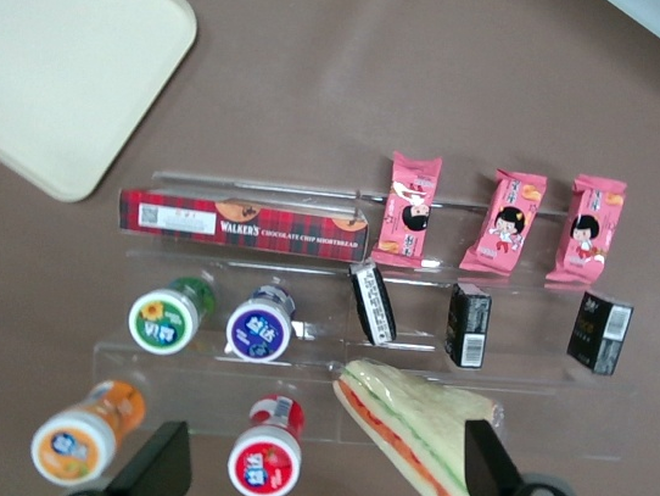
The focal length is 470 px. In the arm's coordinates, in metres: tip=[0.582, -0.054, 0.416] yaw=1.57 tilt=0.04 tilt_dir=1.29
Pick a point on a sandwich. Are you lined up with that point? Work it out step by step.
Sandwich: pixel (413, 416)
Where the gripper would land: (340, 263)
Gap right in the image ≈ 0.057 m
Gap up in the image ≈ -0.100 m
Image right, in the arm's axes = (cos(yaw), sin(yaw)) = (cos(1.57), sin(1.57)) = (0.001, 1.000)
Image up, in the arm's axes = (-sin(yaw), cos(yaw)) = (-1.000, 0.001)
Move = gap right * image right + gap up * image up = 0.057 * (0.001, 1.000) + (-0.100) * (-1.000, 0.001) = (0.100, 0.057) m
Goal = tip + move = (0.582, -0.054) + (0.100, 0.057) = (0.682, 0.003) m
Distance to move = sqrt(0.100^2 + 0.057^2) = 0.115 m
Lined up (within 0.02 m)? 0.115 >= 0.02, so no
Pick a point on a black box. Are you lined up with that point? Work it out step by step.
Black box: pixel (603, 318)
Where the gripper would land: (340, 263)
Gap right in the image ≈ 0.255 m
Gap up in the image ≈ -0.046 m
Image right, in the arm's axes = (cos(yaw), sin(yaw)) = (cos(1.57), sin(1.57)) = (0.001, 1.000)
Image up, in the arm's axes = (-sin(yaw), cos(yaw)) = (-1.000, 0.001)
Move = gap right * image right + gap up * image up = 0.255 * (0.001, 1.000) + (-0.046) * (-1.000, 0.001) = (0.046, 0.255) m
Goal = tip + move = (0.582, -0.054) + (0.046, 0.255) = (0.628, 0.201) m
Distance to move = sqrt(0.046^2 + 0.255^2) = 0.259 m
Lined up (within 0.02 m)? 0.259 >= 0.02, so no
